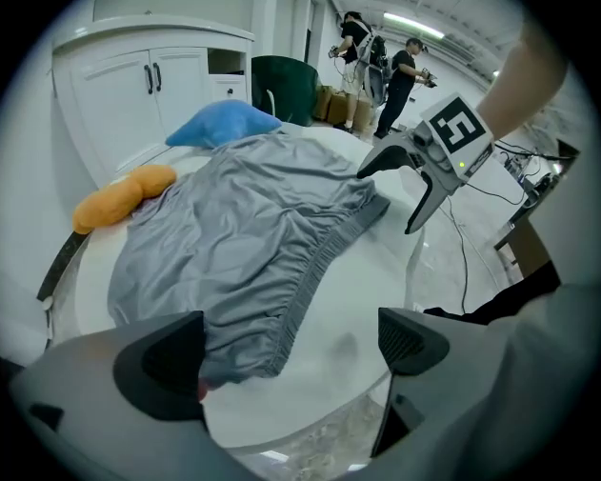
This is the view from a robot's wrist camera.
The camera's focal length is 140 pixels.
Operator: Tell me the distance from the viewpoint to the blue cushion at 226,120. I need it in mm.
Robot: 314 mm
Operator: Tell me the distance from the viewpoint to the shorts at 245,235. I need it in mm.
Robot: 158 mm
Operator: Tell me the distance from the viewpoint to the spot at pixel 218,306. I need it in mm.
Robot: 107 mm
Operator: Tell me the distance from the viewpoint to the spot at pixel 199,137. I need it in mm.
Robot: 325 mm
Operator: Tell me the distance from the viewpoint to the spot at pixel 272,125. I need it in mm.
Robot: 407 mm
